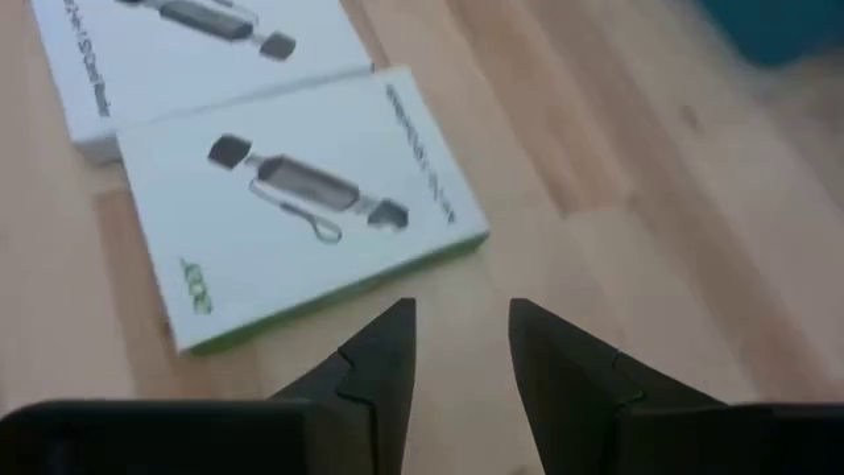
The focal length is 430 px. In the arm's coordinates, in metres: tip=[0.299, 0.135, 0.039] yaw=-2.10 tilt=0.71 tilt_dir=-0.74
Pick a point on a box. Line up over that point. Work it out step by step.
Box: pixel (303, 193)
Going straight down, the gripper lands at: (424, 337)
Error right in the picture ≈ -0.048 m
Error up in the picture ≈ 0.051 m
Picture right, in the arm's axes = (cos(yaw), sin(yaw)) = (cos(-2.10), sin(-2.10)) = (-0.505, -0.863)
Picture up, in the arm's axes = (-sin(yaw), cos(yaw)) = (0.863, -0.505)
Move = error right × picture right + error up × picture up = -0.048 × (-0.505, -0.863) + 0.051 × (0.863, -0.505) = (0.068, 0.016) m
New position = tip + move = (0.299, 0.135) + (0.068, 0.016) = (0.367, 0.151) m
Length of the move = √(0.068² + 0.016²) = 0.070 m
Lined up before moving (within 0.02 m)? 0.070 ≥ 0.02, so no
